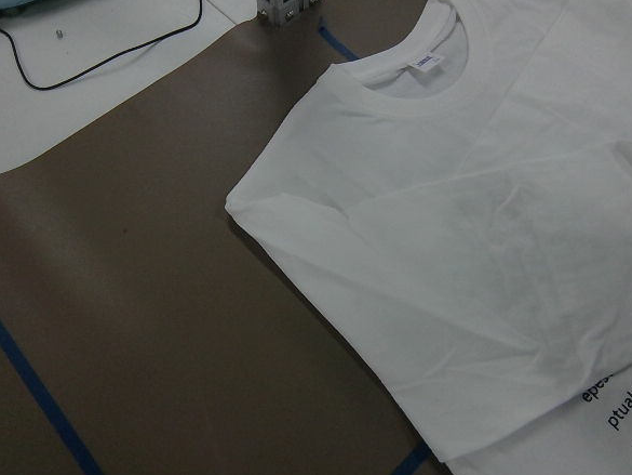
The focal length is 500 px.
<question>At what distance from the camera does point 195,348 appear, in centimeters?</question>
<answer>approximately 37.7 cm</answer>
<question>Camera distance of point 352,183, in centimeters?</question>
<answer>approximately 44.3 cm</answer>
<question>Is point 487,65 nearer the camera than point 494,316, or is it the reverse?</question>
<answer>point 494,316</answer>
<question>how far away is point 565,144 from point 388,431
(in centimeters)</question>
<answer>approximately 30.4 cm</answer>
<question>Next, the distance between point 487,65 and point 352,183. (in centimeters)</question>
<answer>approximately 19.6 cm</answer>
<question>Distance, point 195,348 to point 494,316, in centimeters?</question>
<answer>approximately 23.1 cm</answer>
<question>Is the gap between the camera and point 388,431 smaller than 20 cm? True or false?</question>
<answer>false</answer>
